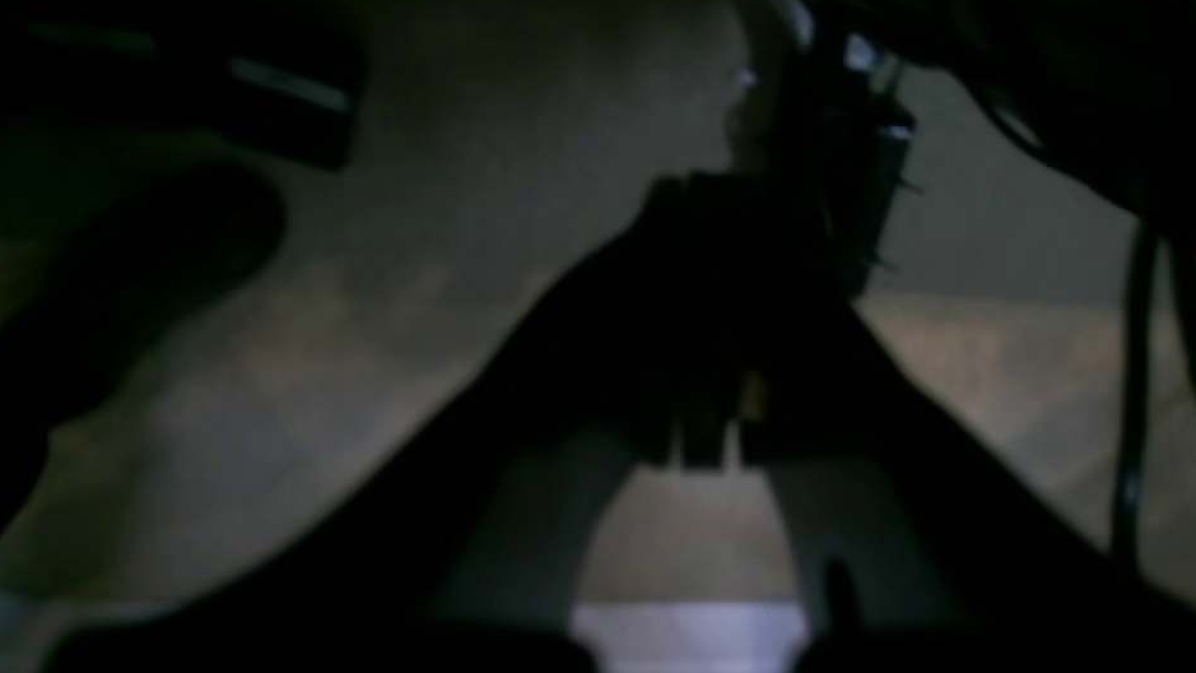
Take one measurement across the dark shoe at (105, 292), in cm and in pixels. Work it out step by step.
Physical span ≈ 11.8 cm
Edges: (67, 247), (150, 345)
Apparent span = √((150 - 67)² + (345 - 247)²) = 128 px
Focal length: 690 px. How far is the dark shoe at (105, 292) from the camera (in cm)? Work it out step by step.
Distance = focal length × physical span / apparent span = 690 × 11.8 / 128 = 63.6 cm
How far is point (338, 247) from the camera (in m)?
0.695
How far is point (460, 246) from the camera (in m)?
0.708
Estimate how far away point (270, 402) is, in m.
0.789
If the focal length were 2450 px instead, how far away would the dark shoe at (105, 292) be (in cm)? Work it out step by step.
Distance = focal length × physical span / apparent span = 2450 × 11.8 / 128 = 225.9 cm
